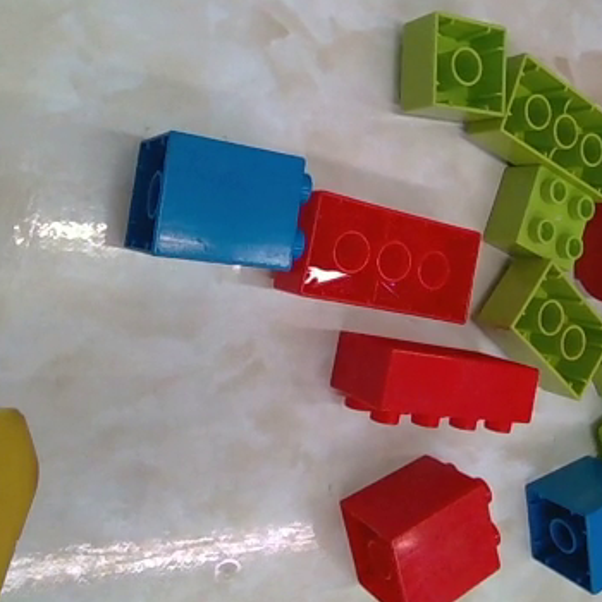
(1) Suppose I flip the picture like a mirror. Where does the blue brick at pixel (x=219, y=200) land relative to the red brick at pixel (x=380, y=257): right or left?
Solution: right
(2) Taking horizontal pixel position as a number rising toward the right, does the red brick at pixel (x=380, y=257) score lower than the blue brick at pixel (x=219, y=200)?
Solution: no
